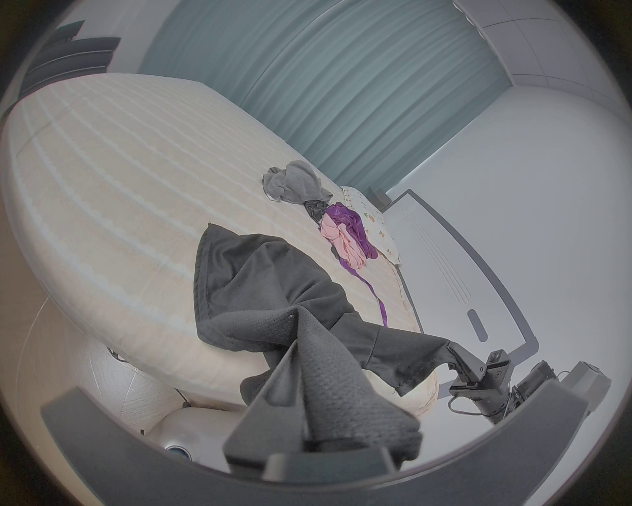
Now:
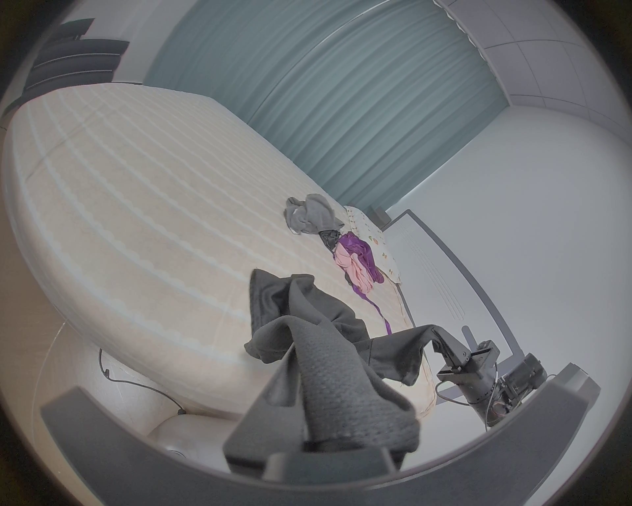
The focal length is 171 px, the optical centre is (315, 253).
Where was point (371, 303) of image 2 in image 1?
[362, 280]
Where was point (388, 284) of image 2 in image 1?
[385, 264]
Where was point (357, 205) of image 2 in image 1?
[356, 186]
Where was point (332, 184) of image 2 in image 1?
[328, 166]
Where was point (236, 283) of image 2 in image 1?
[184, 237]
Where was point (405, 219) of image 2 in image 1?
[406, 199]
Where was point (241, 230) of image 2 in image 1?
[204, 189]
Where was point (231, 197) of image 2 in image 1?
[200, 161]
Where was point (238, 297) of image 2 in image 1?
[183, 251]
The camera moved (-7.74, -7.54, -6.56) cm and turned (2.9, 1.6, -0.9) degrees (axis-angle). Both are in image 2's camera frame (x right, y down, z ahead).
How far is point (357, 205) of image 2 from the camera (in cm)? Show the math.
Match in image 1: (356, 186)
Lens distortion: small
With the camera's turn undone = (356, 186) rotated by (-2.9, -1.6, 0.9) degrees = (351, 197)
Shift in y = 197 - 205 = -8 px, too small to triangulate
Depth ≈ 183.5 cm
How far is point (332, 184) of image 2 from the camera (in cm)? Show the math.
Match in image 1: (328, 166)
Lens distortion: small
With the camera's turn undone = (328, 166) rotated by (-2.9, -1.6, 0.9) degrees = (324, 177)
Shift in x = 324 - 332 = -8 px, too small to triangulate
Depth ≈ 170.4 cm
